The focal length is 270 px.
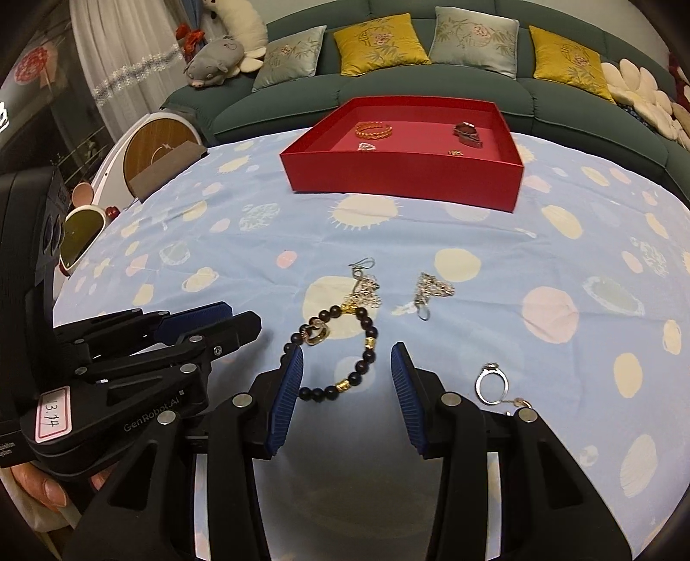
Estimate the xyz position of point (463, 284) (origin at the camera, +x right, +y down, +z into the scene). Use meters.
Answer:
(0.081, 0.003, 0.170)

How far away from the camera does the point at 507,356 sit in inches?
5.19

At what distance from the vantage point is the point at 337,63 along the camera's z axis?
1048 mm

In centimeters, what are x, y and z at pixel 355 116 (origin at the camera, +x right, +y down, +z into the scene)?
(1.8, -28.2, 39.7)

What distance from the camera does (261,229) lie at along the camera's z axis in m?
0.258

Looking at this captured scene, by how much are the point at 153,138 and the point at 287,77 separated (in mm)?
737

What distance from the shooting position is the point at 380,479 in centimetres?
10.6

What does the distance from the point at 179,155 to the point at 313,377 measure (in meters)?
0.668

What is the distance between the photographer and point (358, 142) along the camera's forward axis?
0.352 metres

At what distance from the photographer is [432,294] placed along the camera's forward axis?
6.72 inches

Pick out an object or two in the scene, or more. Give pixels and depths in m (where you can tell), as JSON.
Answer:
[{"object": "blue planet-print table", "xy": [474, 241], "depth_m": 0.192}, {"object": "dark wooden bead bracelet", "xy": [367, 345]}, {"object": "red cardboard tray", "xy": [405, 181], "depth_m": 0.230}]

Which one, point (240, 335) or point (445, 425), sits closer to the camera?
point (445, 425)

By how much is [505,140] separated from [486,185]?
107 mm

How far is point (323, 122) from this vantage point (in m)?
0.314

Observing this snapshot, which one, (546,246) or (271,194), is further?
(271,194)

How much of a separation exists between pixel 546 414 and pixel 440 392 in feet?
0.310

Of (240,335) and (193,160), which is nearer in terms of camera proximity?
(240,335)

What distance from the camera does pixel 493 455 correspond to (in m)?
0.101
